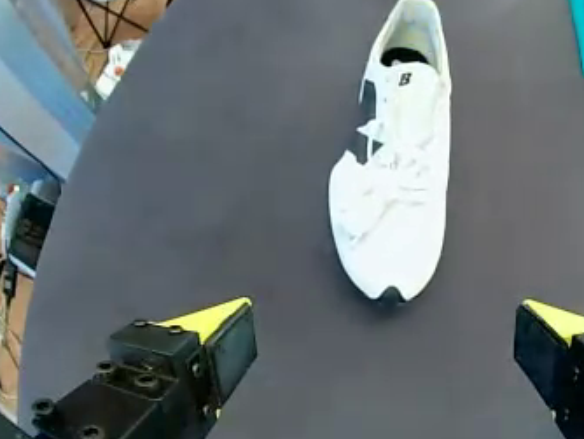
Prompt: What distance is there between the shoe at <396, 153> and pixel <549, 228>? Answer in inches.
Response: 8.0

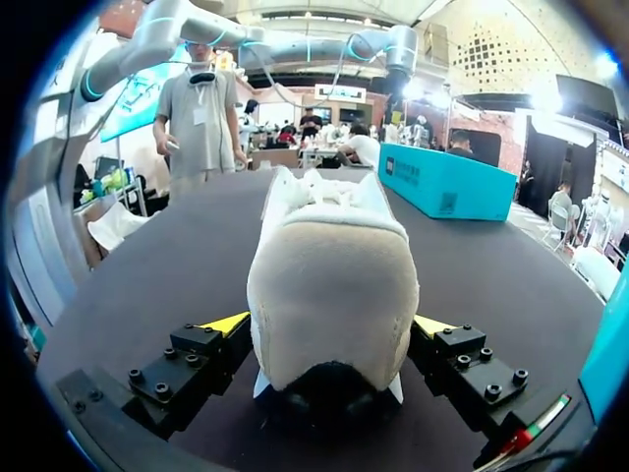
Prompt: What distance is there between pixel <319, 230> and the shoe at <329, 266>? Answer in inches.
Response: 0.5

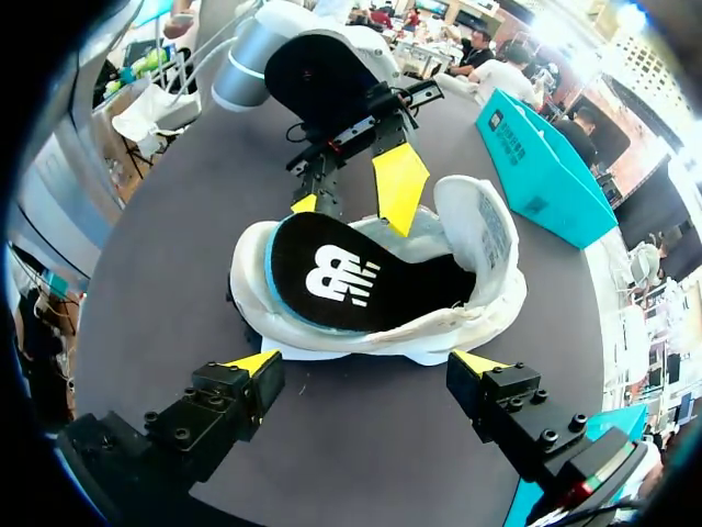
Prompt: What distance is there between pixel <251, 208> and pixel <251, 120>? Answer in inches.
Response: 8.8

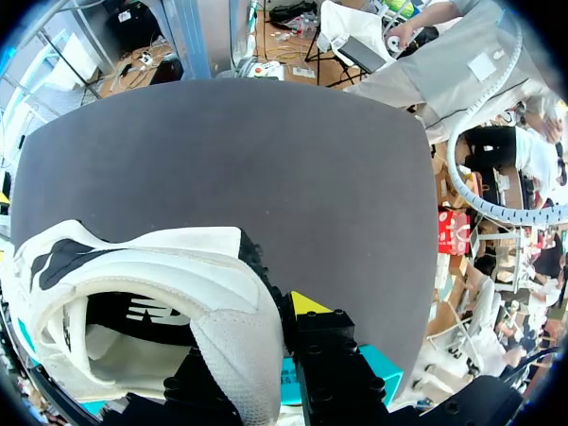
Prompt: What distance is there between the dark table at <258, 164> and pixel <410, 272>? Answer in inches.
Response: 17.8

